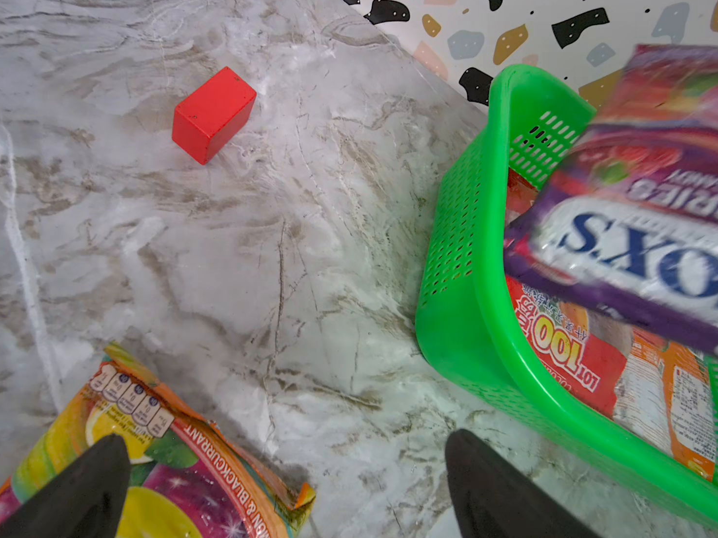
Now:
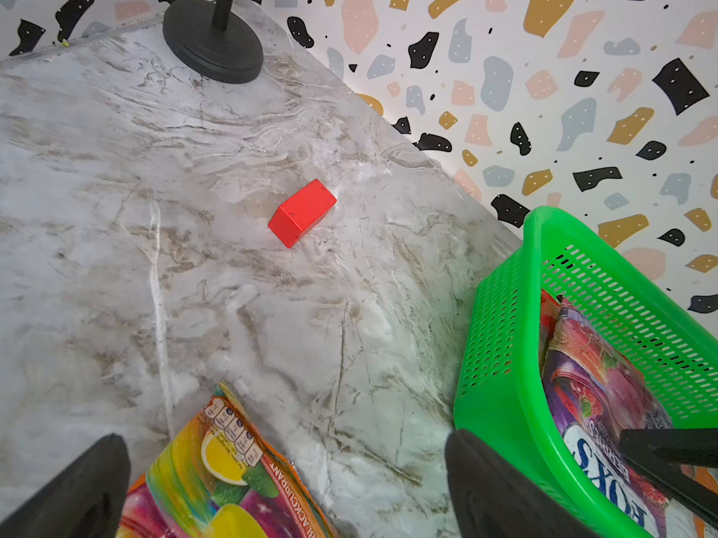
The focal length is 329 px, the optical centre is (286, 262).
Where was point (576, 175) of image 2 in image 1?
[555, 27]
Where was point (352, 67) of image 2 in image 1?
out of view
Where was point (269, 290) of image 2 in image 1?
[180, 220]
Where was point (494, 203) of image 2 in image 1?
[462, 80]
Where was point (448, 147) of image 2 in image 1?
[406, 15]
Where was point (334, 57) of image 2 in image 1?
out of view
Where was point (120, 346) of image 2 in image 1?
out of view
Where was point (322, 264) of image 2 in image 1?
[250, 179]
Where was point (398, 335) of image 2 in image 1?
[349, 249]
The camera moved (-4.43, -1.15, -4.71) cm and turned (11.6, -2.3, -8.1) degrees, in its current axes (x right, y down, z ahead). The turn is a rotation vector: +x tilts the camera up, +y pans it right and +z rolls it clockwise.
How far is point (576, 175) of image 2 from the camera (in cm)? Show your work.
Match in image 1: (555, 27)
Lens distortion: small, but non-square pixels can throw off triangulation
Depth by eye ≈ 41.8 cm
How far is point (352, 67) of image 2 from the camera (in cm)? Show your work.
Match in image 1: out of view, so can't triangulate
Depth by eye ≈ 46.1 cm
